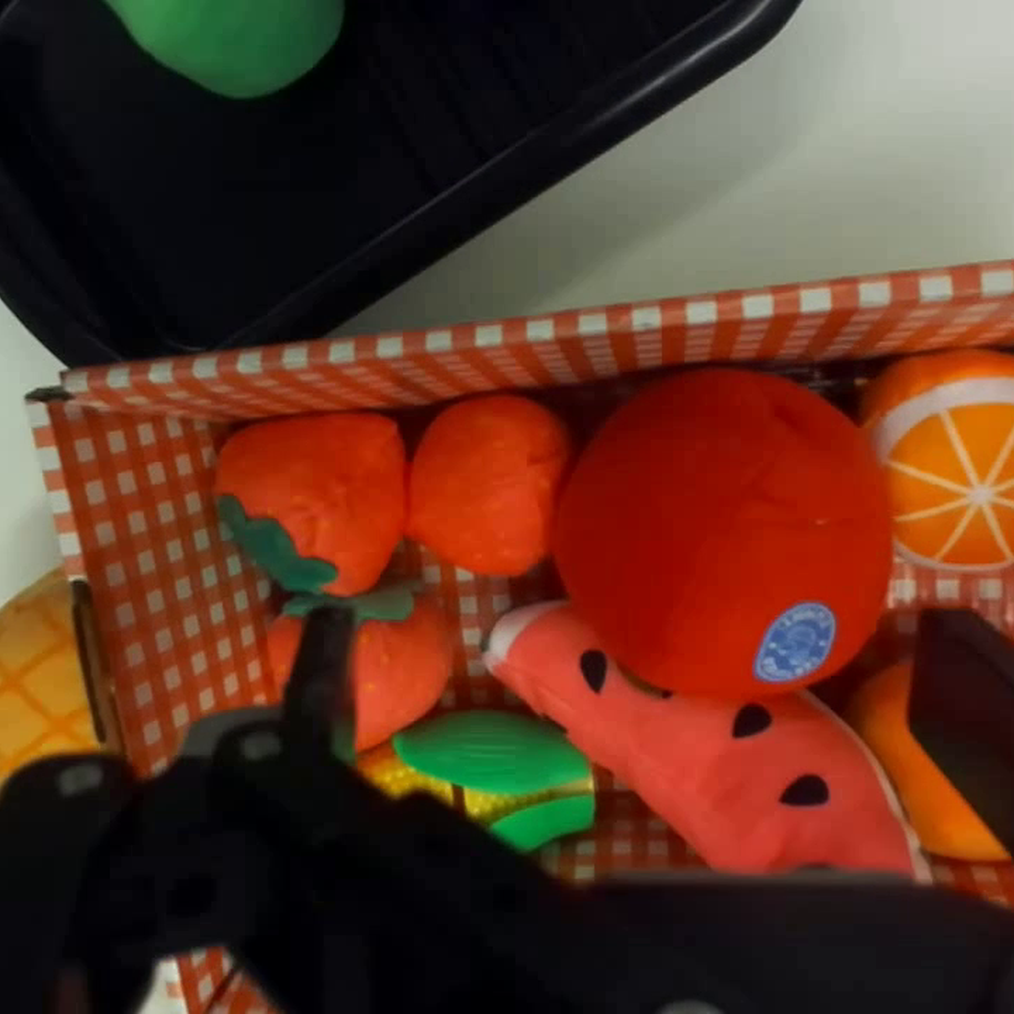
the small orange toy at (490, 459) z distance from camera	25.3 centimetres
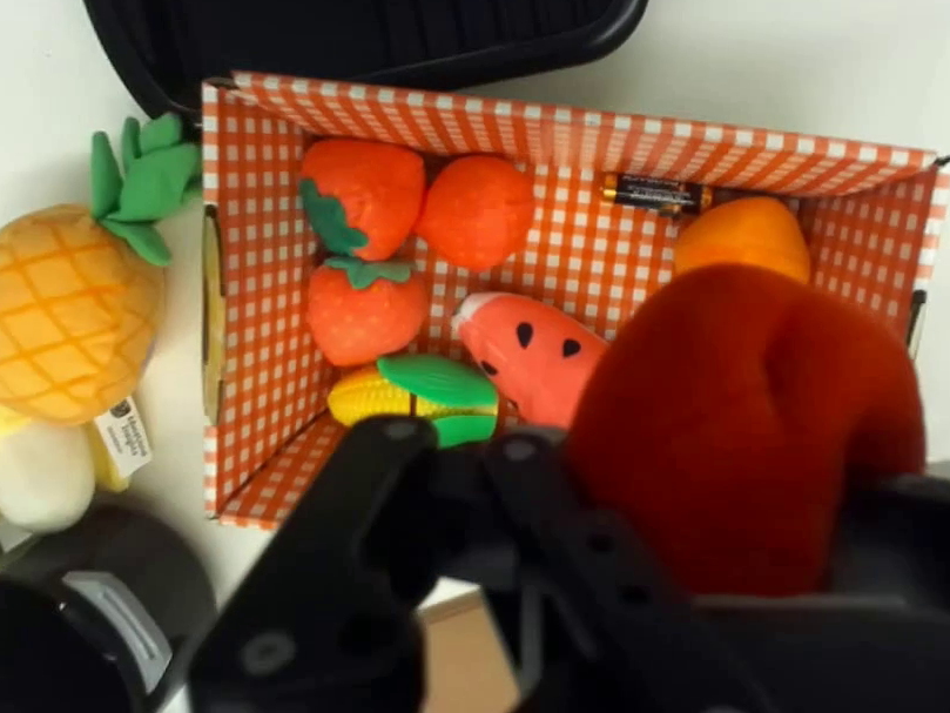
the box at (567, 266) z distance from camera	39.7 centimetres
